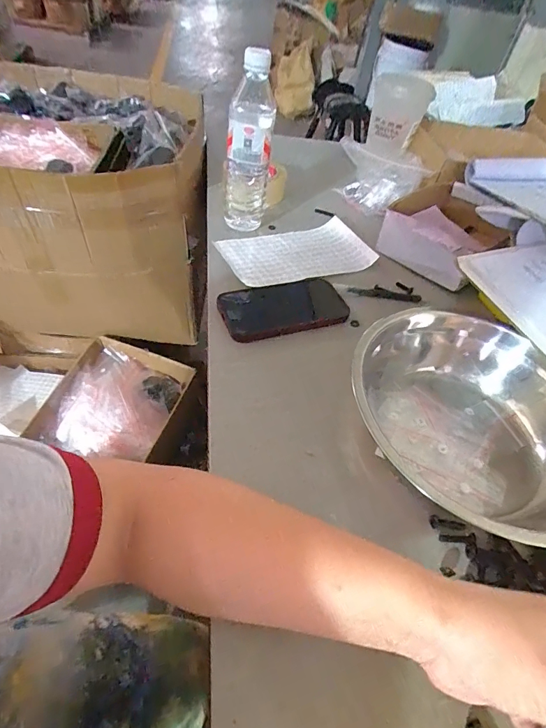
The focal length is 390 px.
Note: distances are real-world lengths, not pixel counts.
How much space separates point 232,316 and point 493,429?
32.3 cm

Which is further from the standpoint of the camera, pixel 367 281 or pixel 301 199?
pixel 301 199

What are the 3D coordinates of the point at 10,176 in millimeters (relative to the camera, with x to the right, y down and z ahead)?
(-374, -267, 561)

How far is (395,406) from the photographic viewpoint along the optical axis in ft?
1.39

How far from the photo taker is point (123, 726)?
397mm

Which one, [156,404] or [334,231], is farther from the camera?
[156,404]

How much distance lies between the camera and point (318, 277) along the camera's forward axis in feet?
1.87

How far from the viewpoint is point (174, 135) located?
2.498 ft

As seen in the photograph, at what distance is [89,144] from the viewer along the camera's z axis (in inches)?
29.80

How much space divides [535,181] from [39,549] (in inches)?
29.07

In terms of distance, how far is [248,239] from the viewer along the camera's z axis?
0.62 m

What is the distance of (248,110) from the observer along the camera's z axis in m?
0.54

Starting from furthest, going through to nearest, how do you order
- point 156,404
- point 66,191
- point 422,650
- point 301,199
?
point 156,404, point 301,199, point 66,191, point 422,650

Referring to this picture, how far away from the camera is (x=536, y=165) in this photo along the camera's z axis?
59.8 cm

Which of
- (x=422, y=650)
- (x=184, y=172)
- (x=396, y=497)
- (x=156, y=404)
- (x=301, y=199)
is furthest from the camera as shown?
(x=156, y=404)

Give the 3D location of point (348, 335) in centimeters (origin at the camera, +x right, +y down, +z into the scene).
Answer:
(9.5, -3.6, 50.2)

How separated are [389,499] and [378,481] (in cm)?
1.8

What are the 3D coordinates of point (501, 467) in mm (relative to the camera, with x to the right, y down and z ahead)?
(229, 103, 395)

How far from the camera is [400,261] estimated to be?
0.62m

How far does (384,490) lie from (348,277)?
327 millimetres

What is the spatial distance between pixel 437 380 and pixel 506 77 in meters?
1.43

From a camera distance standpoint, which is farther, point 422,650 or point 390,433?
point 390,433

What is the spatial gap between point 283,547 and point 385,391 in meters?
0.24
